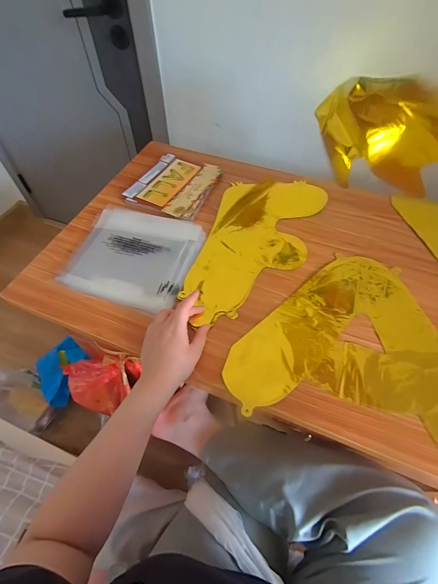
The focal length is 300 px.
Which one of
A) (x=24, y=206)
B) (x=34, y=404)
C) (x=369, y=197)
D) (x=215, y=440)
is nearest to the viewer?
(x=215, y=440)

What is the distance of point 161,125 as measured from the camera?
957mm

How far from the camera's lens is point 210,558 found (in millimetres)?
469

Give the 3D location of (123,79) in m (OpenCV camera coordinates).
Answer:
(-0.288, -0.644, 0.898)

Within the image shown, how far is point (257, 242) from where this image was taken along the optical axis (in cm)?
60.2

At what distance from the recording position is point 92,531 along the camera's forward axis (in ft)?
1.230

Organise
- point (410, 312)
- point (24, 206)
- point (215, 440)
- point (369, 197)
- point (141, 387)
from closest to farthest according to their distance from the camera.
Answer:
point (141, 387) < point (410, 312) < point (215, 440) < point (369, 197) < point (24, 206)

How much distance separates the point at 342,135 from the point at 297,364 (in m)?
0.407

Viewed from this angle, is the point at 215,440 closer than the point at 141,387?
No

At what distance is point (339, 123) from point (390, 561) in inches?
26.38

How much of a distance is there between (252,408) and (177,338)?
14.6 centimetres

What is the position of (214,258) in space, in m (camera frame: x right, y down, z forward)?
(-0.009, -0.066, 0.579)

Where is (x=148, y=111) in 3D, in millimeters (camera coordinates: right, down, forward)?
(-221, -569, 932)

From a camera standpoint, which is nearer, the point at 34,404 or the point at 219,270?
the point at 219,270

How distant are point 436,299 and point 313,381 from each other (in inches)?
11.52

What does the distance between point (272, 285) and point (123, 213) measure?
34.6cm

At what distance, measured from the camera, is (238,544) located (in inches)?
18.68

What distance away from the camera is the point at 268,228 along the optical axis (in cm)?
62.5

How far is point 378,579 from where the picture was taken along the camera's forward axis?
1.287 feet

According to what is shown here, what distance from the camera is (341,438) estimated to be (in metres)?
0.408

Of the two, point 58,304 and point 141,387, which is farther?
point 58,304

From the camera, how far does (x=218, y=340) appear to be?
1.584 ft

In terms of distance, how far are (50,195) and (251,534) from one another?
166.6 cm
